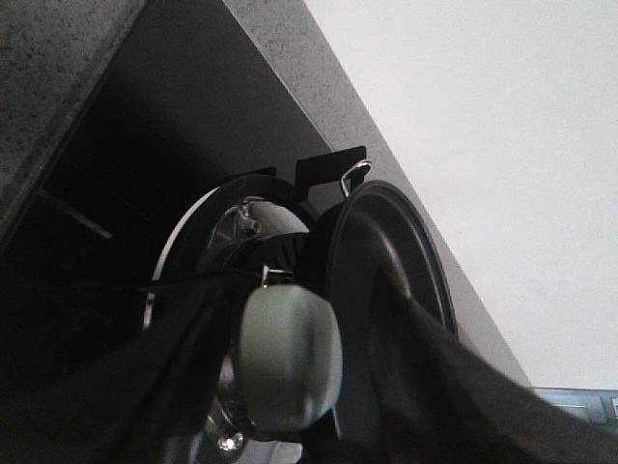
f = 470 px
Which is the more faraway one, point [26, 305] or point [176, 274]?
Point [176, 274]
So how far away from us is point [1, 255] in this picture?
162 millimeters
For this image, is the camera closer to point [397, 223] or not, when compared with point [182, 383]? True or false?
False
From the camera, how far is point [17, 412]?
65 millimeters
